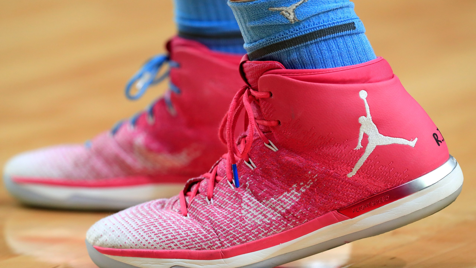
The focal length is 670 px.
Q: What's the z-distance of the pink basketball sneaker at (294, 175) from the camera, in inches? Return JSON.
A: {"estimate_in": 22.4}
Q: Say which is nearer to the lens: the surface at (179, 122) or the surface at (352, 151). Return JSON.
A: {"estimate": "surface at (352, 151)"}
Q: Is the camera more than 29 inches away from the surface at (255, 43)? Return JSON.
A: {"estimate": false}
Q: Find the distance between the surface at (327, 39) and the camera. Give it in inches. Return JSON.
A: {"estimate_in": 22.0}
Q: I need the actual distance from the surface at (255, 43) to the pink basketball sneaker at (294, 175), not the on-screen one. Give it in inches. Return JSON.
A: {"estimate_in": 4.6}
